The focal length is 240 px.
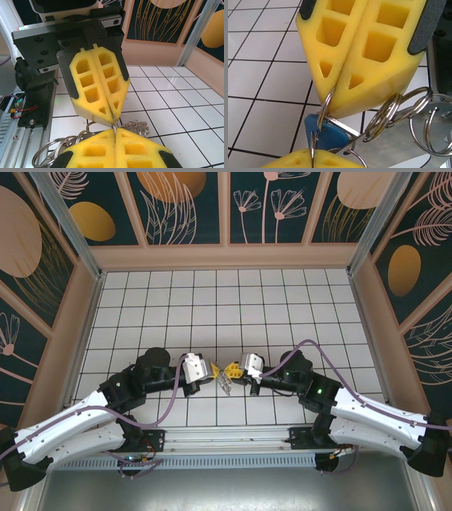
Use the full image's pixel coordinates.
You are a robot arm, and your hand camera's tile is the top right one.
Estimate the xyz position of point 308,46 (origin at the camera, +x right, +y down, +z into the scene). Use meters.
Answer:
(-0.012, -0.015, 0.093)

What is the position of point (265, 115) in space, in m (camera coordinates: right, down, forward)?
(-0.130, 0.055, 0.406)

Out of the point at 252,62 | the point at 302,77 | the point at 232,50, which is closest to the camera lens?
the point at 302,77

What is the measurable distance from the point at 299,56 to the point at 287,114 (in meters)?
0.142

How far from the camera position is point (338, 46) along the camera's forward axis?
91 mm

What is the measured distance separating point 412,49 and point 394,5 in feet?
0.058

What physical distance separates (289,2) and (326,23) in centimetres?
59.1

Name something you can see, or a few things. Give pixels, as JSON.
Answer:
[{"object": "keyring", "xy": [390, 111]}, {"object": "key", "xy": [324, 137]}]

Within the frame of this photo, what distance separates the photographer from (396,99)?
104mm

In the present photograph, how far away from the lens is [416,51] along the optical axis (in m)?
0.087

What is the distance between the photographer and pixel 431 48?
17.99 inches

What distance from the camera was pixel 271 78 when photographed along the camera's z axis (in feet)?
1.512

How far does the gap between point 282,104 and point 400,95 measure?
1.114 feet

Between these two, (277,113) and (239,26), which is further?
(239,26)

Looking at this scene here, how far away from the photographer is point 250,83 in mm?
457

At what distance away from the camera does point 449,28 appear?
14.2 cm

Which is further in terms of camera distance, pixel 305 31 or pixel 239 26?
pixel 239 26

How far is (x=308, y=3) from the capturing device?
0.314 feet
